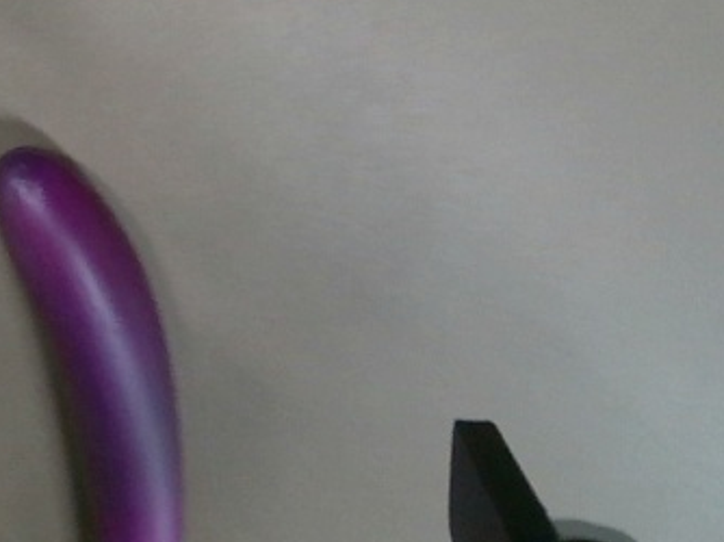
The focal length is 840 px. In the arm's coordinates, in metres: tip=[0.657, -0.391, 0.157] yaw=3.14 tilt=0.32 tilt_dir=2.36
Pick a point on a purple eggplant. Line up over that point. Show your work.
Purple eggplant: pixel (74, 259)
Spot straight below the gripper: (130, 194)
Error right in the image ≈ -0.022 m
Error up in the image ≈ -0.007 m
Image right, in the arm's axes = (cos(yaw), sin(yaw)) = (cos(3.14), sin(3.14)) = (-1.000, 0.002)
Image up, in the arm's axes = (-sin(yaw), cos(yaw)) = (-0.002, -1.000)
Move = error right · image right + error up · image up = -0.022 · (-1.000, 0.002) + (-0.007) · (-0.002, -1.000) = (0.022, 0.007) m
New position = tip + move = (0.657, -0.391) + (0.022, 0.007) = (0.679, -0.384) m
Length of the move = √(0.022² + 0.007²) = 0.023 m
Already lined up (within 0.02 m)? 0.023 ≥ 0.02, so no
